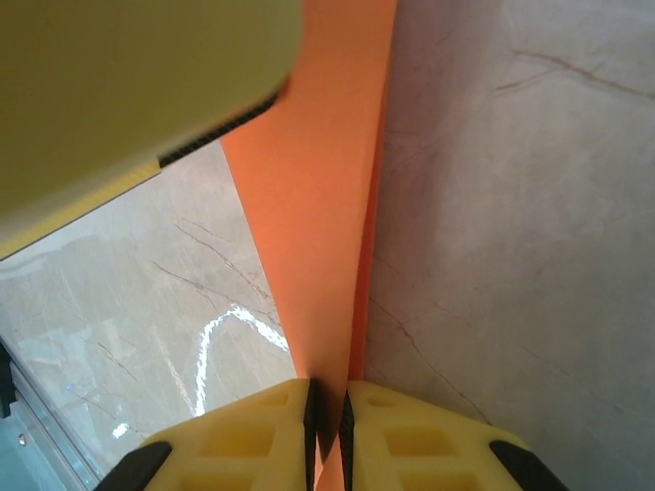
Input: How far off is the spot at pixel <474, 404> from whoever took this picture?
Options: 10.4cm | 7.4cm | 5.3cm
Output: 7.4cm
Input: distance camera the spot at pixel <379, 441>
Options: 6.3cm | 3.2cm
Output: 6.3cm
Input: how far the spot at pixel <379, 441> from the spot at pixel <274, 218>
Options: 2.5cm | 10.2cm | 1.2cm | 5.0cm
Output: 5.0cm
Input: What's the as-the-crow-flies distance from the spot at pixel <262, 407> to the spot at pixel <374, 412>?
Output: 2.1cm
Input: i need the depth for the spot at pixel <433, 254>
Options: 4.0cm | 2.2cm | 7.2cm | 1.3cm
Output: 7.2cm
Input: How far does the camera sit from the spot at pixel <374, 412>?
Options: 7.2cm | 5.0cm | 3.5cm | 2.4cm
Output: 7.2cm
